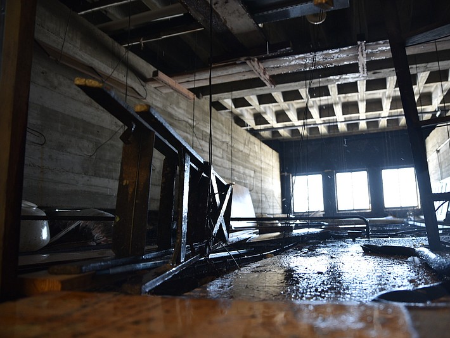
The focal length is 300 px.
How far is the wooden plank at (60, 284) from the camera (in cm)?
139.1
